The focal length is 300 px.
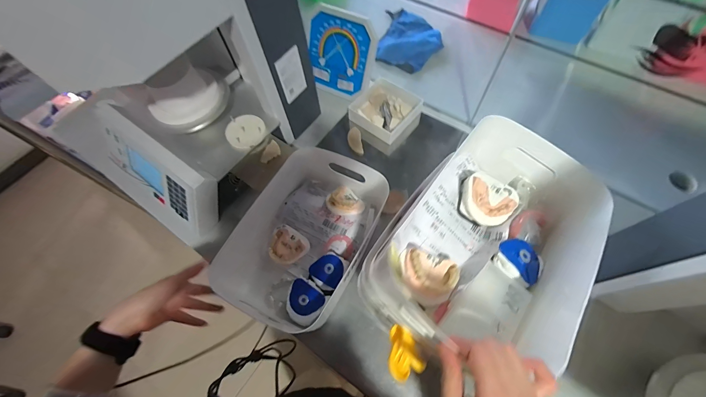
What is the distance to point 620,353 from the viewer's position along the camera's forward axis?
41.4 centimetres

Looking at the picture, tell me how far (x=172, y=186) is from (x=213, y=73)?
0.830 feet

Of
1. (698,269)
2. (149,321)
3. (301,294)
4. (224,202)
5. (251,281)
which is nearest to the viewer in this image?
(698,269)

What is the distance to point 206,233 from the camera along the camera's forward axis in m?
0.62

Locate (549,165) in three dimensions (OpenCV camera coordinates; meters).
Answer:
(0.285, -0.049, 0.433)

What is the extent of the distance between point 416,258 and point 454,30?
0.78 meters

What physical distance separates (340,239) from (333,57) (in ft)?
1.53

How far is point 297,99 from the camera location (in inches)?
25.49

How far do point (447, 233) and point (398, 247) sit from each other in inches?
3.25

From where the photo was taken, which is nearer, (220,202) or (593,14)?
(220,202)

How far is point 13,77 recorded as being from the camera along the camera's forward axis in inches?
34.21

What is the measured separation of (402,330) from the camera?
346mm

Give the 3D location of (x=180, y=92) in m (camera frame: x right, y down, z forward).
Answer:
(-0.335, -0.206, 0.578)

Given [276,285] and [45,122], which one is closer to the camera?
[276,285]

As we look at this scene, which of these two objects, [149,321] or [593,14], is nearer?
[149,321]

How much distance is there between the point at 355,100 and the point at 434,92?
210 mm

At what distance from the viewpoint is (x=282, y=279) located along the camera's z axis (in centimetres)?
56.9

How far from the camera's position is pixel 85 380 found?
1.147 ft

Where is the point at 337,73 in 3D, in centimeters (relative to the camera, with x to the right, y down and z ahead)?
(-3.9, -31.7, 75.4)

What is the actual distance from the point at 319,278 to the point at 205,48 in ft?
1.96

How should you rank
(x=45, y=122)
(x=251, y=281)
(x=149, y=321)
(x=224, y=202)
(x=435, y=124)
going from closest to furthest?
(x=149, y=321), (x=251, y=281), (x=224, y=202), (x=435, y=124), (x=45, y=122)

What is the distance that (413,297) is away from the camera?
0.37 meters

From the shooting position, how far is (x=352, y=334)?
0.54 metres
